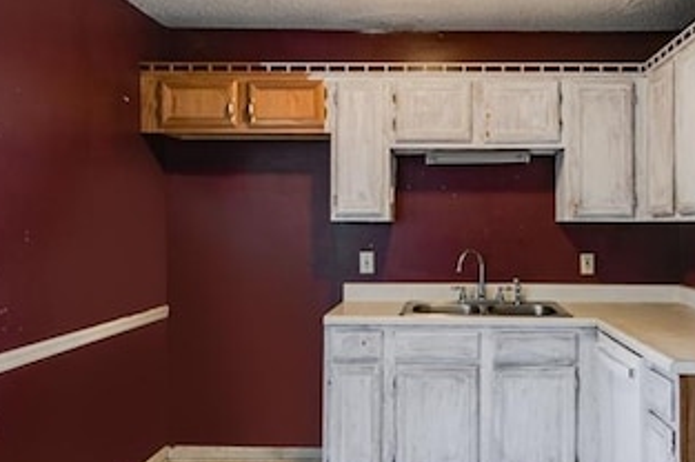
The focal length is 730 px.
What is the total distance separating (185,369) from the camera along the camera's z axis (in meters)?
4.24

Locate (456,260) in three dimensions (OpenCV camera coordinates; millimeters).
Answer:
(616, 168, 4038)

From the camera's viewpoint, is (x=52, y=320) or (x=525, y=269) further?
(x=525, y=269)

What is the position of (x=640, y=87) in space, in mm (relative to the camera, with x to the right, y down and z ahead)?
(1500, -732, 3570)

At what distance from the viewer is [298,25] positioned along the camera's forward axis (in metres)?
4.05

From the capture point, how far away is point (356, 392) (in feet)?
11.4

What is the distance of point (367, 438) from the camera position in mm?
3478

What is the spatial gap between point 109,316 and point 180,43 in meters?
1.60

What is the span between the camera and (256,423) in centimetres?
419

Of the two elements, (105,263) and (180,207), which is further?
(180,207)

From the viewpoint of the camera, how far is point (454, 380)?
342 cm

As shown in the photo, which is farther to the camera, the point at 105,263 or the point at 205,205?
the point at 205,205

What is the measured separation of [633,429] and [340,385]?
54.9 inches

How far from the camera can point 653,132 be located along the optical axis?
11.2 ft

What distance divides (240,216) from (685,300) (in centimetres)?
247

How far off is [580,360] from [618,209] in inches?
32.9

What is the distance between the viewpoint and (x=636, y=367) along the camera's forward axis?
8.56 feet

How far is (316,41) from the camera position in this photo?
413cm

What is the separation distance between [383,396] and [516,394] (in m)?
0.63

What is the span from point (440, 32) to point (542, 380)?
6.45 ft

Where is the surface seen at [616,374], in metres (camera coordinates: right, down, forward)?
(1.11, 0.59, 2.90)
